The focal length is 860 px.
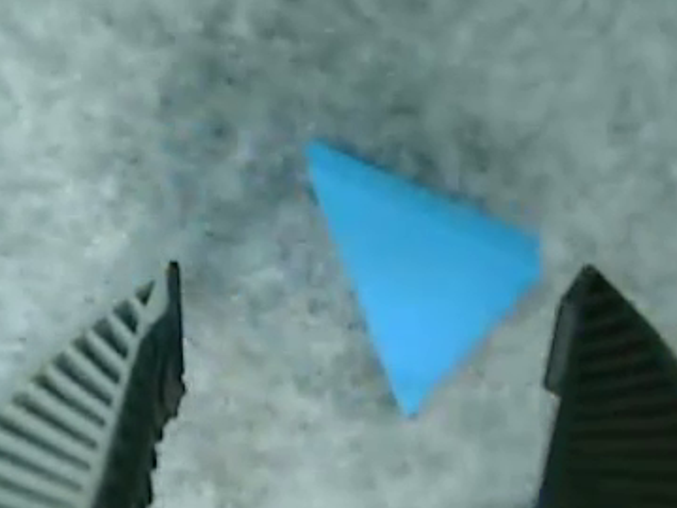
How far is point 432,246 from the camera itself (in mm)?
103

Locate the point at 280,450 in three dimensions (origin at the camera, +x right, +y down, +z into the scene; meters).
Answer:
(-0.009, 0.029, 0.132)

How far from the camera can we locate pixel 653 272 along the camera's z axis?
0.373 feet

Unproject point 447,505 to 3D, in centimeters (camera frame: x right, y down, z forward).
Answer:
(1.7, 4.0, 14.5)

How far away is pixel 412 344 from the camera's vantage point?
11.2 cm

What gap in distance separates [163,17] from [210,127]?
0.014 metres

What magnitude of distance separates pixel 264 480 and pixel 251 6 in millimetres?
81

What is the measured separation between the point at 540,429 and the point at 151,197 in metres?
0.068

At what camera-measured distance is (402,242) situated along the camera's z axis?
0.102 metres

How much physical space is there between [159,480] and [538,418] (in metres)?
0.058

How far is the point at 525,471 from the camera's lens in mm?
139

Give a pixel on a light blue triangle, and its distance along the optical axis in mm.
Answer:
(423, 269), 105 mm

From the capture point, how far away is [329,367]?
0.120 metres

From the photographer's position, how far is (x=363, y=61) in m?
0.090

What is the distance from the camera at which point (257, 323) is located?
11.4cm
